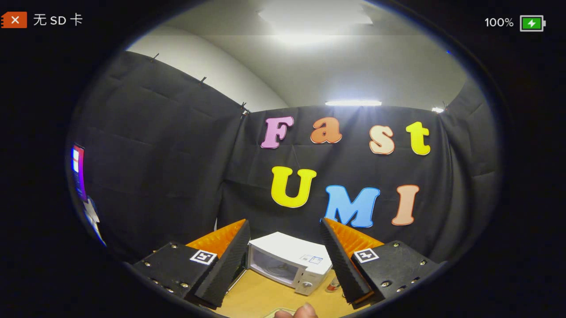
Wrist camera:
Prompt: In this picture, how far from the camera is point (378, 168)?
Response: 27.7in

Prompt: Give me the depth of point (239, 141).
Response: 46.3in

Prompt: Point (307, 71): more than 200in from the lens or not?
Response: no

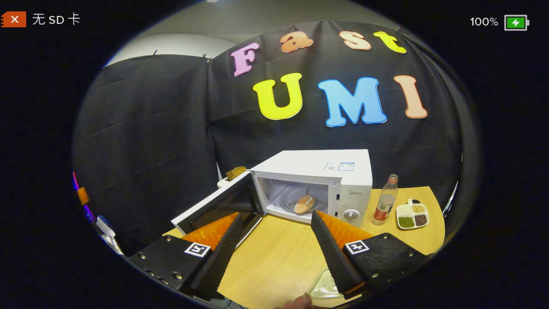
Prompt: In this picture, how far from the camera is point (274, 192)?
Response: 23.6in

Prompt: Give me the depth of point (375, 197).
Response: 18.3in

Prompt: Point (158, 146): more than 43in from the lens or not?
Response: no

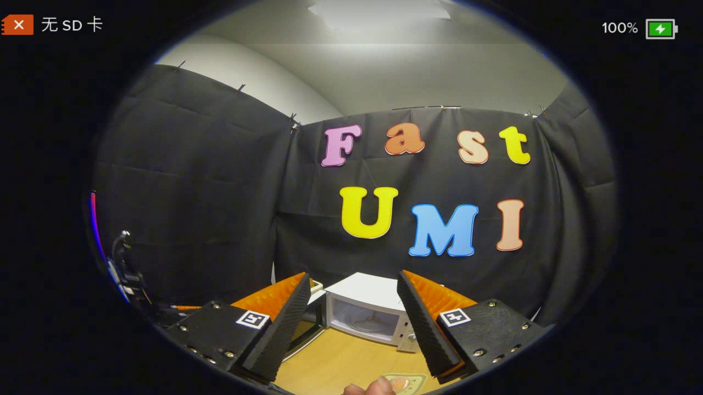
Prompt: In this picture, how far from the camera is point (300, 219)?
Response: 40.2in

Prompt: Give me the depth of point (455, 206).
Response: 28.7in

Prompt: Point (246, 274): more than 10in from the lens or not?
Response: yes

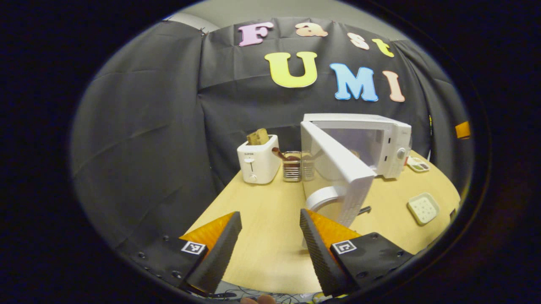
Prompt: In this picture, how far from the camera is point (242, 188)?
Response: 19.4in

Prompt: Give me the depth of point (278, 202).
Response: 15.8in

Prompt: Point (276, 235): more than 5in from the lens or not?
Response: yes

